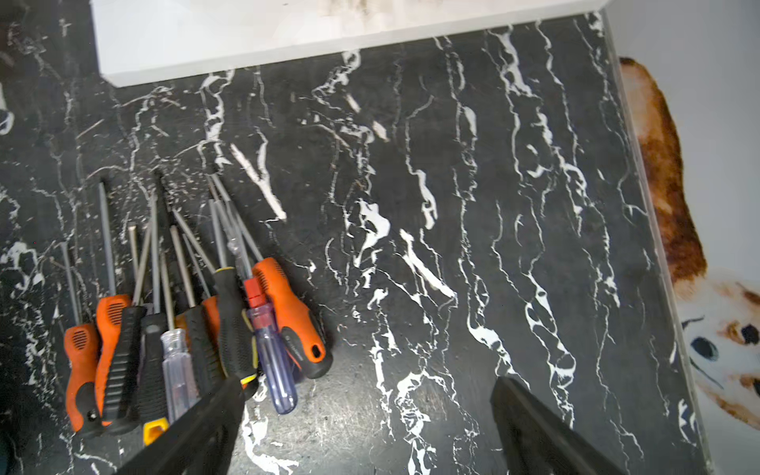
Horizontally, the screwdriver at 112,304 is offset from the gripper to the left.
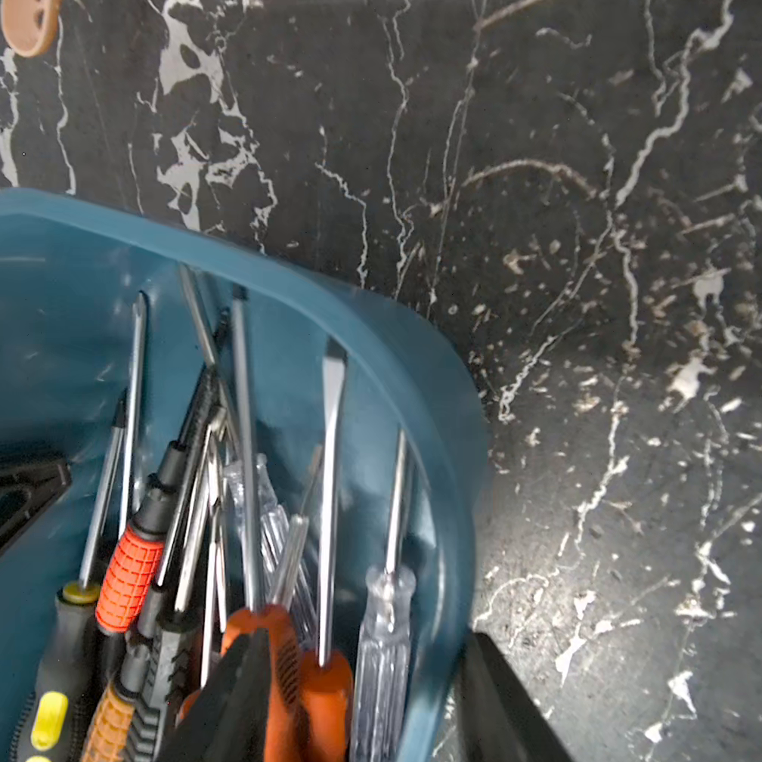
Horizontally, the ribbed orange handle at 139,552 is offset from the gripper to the left.
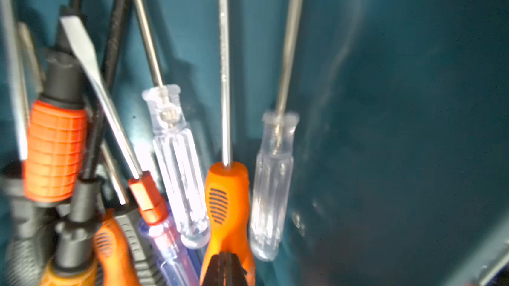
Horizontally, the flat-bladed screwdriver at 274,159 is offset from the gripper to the right.
